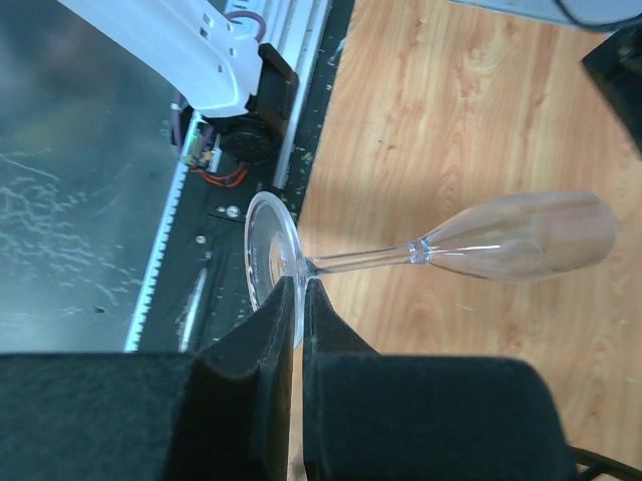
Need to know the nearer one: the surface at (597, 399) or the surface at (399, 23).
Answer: the surface at (597, 399)
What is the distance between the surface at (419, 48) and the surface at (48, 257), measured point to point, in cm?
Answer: 52.7 centimetres
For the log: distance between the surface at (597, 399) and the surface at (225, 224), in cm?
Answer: 47.0 centimetres
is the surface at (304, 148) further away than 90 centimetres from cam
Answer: nope
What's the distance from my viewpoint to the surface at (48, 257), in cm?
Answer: 45.9 centimetres
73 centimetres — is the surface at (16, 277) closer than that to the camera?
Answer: yep
